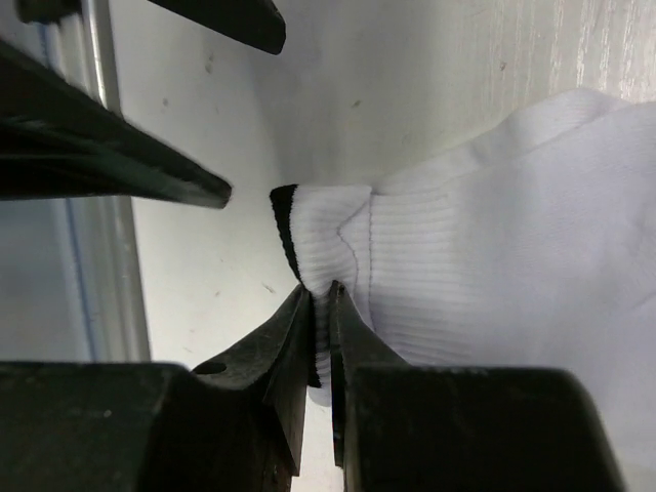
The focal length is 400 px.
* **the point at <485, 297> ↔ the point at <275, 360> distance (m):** 0.077
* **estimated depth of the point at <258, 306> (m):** 0.198
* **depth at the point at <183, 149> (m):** 0.210
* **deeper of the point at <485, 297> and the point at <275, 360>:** point at <485, 297>
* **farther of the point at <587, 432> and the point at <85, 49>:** point at <85, 49>
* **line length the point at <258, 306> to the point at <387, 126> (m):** 0.108
